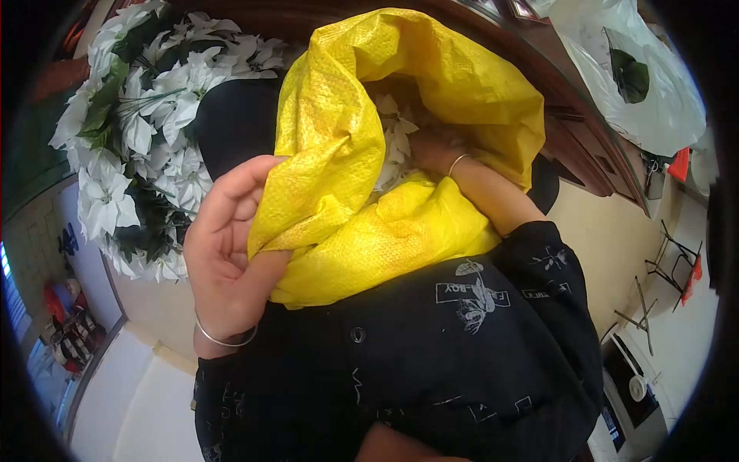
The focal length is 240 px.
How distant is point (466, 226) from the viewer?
0.890 feet

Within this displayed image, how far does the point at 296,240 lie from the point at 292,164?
5.1cm

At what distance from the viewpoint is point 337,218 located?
0.538ft

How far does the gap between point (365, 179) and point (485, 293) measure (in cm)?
13.2

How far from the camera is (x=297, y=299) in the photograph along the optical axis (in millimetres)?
163

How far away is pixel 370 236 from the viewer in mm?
187

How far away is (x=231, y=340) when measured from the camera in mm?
179

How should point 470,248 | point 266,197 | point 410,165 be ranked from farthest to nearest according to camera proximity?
point 410,165 → point 470,248 → point 266,197

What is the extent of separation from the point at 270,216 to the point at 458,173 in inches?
13.33

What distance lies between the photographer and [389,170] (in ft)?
1.754

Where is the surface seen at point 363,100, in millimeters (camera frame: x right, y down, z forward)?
(-2, -77, 121)

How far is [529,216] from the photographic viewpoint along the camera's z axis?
0.270m

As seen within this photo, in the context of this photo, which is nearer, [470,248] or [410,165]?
[470,248]

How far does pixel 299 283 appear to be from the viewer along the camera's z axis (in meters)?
0.159

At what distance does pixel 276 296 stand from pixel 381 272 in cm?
8.5

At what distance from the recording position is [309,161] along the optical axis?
0.122 metres

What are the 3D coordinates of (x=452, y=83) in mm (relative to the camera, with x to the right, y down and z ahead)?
(85, -149, 187)

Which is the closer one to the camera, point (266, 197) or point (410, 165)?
point (266, 197)

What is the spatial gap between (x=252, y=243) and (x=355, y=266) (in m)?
0.079

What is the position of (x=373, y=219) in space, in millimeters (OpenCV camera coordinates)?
(7, -13, 197)

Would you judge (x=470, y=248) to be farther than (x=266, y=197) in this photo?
Yes

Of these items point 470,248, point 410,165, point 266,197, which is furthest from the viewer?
point 410,165
